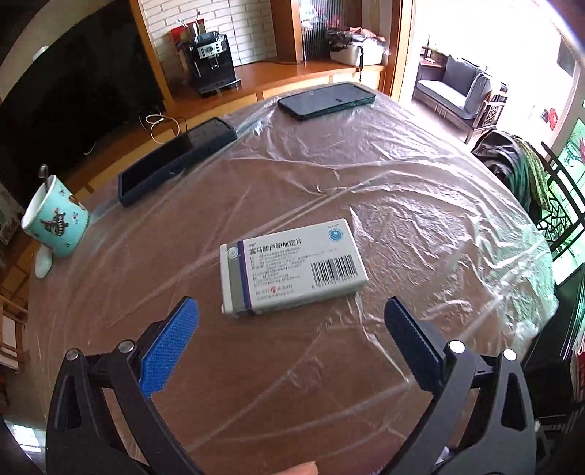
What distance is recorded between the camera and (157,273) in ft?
0.547

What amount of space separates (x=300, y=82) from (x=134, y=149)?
0.950 metres

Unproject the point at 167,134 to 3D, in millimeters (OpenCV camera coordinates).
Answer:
(-601, -511, 893)

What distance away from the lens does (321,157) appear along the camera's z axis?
21.9 centimetres

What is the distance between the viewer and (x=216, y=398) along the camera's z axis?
0.384 feet

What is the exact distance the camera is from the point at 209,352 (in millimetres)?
134

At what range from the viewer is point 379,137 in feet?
0.769

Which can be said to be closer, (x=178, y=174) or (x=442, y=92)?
(x=178, y=174)

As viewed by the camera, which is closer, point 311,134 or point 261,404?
point 261,404

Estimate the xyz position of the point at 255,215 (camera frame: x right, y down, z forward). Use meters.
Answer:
(-0.029, -0.019, 0.187)

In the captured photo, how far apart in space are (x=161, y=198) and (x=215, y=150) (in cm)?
8.2

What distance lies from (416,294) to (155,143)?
116.8 cm

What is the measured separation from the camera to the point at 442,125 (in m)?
1.425

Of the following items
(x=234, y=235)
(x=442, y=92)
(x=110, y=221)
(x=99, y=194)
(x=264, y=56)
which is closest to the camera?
(x=234, y=235)

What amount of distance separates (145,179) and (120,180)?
5.6cm

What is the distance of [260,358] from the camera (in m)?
0.131

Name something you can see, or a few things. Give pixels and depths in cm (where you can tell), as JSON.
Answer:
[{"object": "plastic-covered desk", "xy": [421, 219], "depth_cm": 17.4}, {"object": "teal mug", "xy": [55, 219]}, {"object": "white medicine box", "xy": [293, 267], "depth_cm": 14.4}]

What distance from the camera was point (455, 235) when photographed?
0.163 meters
